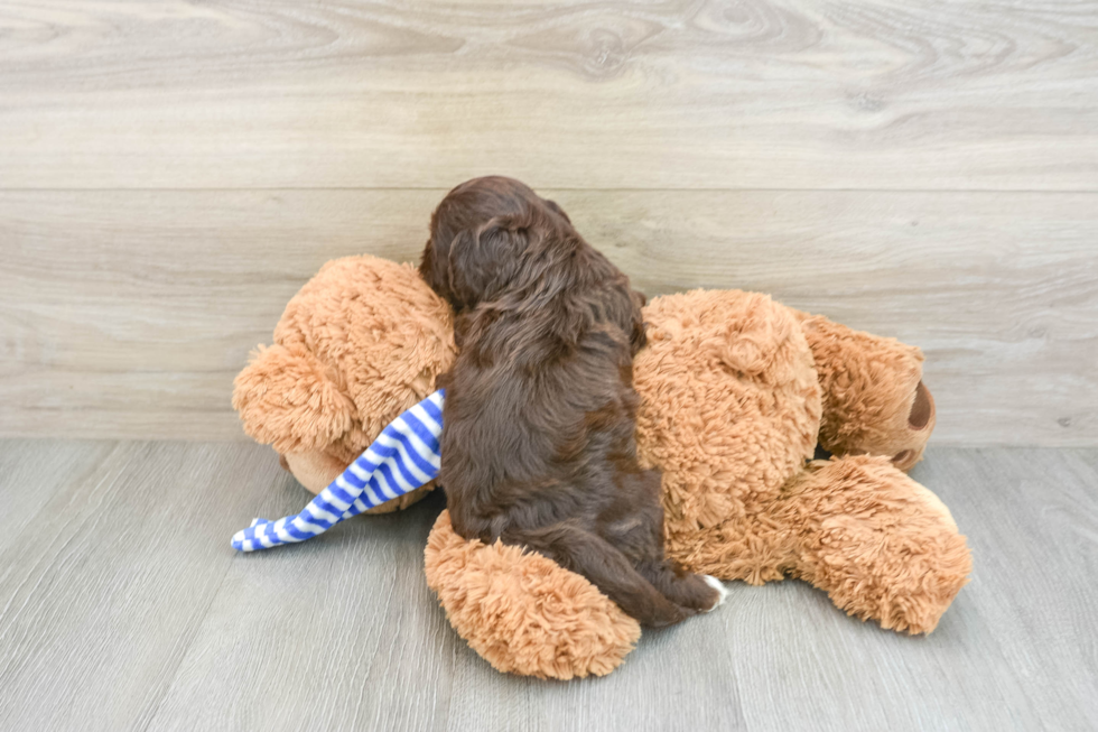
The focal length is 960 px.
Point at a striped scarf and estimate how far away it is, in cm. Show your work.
Pixel: (363, 480)
Endpoints: (238, 549), (442, 426)
Size in the image = √((442 − 238)² + (549 − 426)²) = 238 px
True size ≈ 14.3 cm
Distance from the camera = focal length × true size ÷ size in the image = 960 × 14.3 ÷ 238 = 57.7 cm
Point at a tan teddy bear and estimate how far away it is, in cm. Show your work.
Pixel: (688, 425)
Endpoints: (240, 391), (946, 509)
Size in the image = √((946 − 240)² + (509 − 391)²) = 716 px
True size ≈ 42.2 cm
Distance from the camera = focal length × true size ÷ size in the image = 960 × 42.2 ÷ 716 = 56.6 cm
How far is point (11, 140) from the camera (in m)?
0.651
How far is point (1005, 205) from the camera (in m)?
0.629
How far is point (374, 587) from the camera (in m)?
0.583
